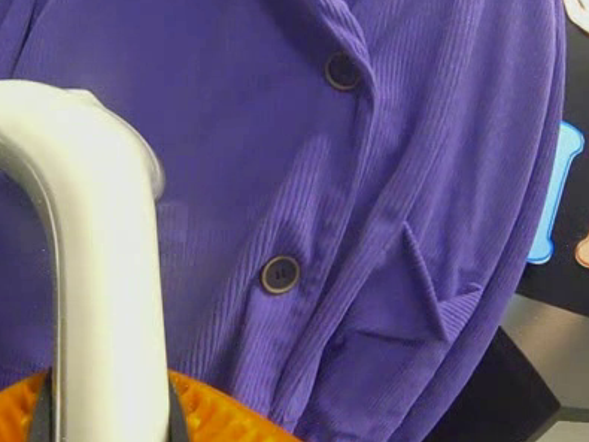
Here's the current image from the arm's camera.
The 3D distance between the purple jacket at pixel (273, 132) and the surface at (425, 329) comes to 150mm.
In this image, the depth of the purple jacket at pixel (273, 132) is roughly 243mm.
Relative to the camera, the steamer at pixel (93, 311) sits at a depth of 117mm.
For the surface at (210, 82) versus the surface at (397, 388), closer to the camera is the surface at (210, 82).
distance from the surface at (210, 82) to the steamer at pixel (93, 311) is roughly 161mm
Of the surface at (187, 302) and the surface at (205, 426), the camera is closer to the surface at (205, 426).
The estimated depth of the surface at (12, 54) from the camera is 223mm.
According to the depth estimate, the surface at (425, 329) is 267mm from the camera.
